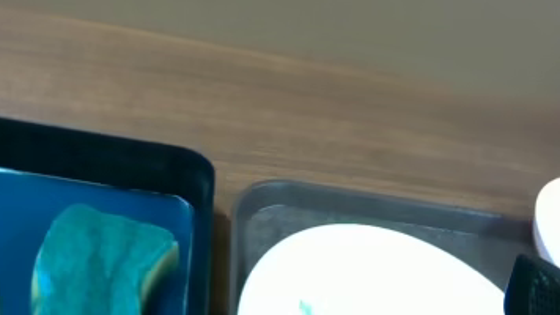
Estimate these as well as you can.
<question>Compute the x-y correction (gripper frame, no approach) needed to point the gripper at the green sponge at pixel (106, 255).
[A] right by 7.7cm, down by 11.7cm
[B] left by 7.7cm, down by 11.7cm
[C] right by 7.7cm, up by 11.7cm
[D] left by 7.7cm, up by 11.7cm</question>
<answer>[B] left by 7.7cm, down by 11.7cm</answer>
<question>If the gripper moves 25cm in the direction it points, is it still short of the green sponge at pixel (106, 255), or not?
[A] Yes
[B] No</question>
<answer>[B] No</answer>
